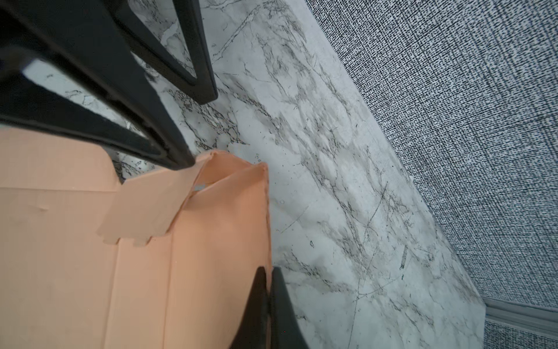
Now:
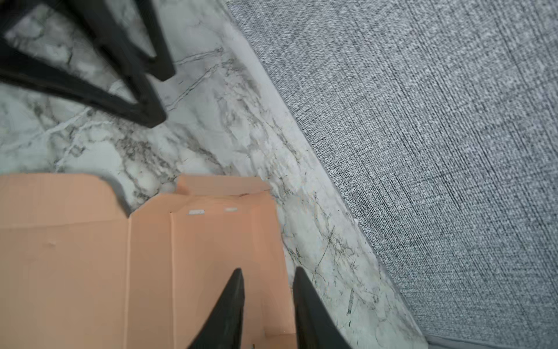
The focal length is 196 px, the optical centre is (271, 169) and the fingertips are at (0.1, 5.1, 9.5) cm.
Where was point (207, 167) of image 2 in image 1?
[257, 118]
